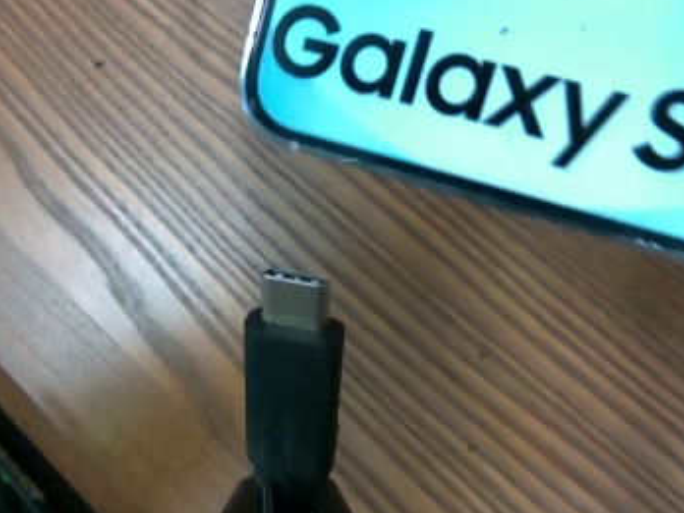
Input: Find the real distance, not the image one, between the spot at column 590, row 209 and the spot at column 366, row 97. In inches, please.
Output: Roughly 1.2 inches in a straight line.
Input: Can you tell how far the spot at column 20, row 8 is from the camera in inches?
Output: Its depth is about 11.6 inches.
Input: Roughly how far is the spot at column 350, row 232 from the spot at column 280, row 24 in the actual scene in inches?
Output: I'd say 6.6 inches.
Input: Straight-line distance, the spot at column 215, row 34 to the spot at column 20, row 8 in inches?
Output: It's about 4.3 inches.
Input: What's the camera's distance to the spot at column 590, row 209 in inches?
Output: Depth: 3.0 inches.
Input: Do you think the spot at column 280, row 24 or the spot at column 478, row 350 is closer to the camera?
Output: The spot at column 280, row 24 is closest.
